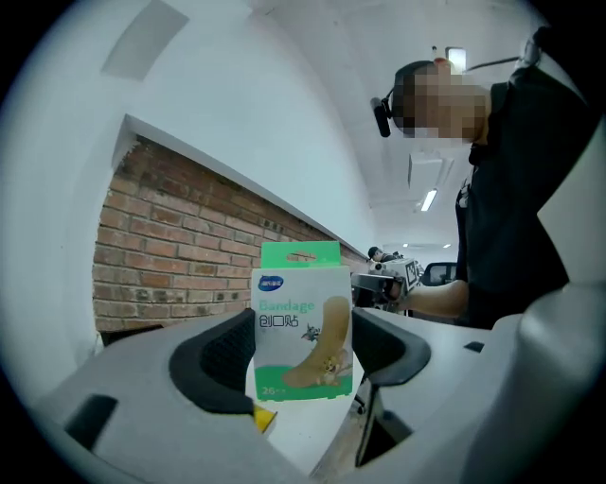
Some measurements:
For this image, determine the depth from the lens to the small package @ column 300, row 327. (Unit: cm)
Around 8.7 cm.

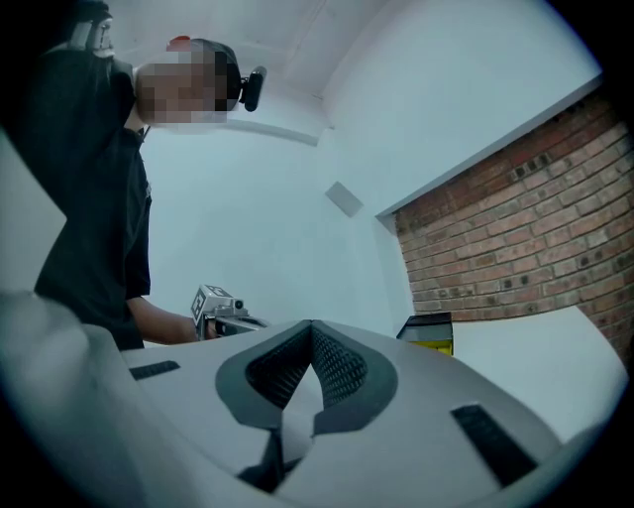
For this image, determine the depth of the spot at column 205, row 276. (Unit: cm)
Around 54.3 cm.

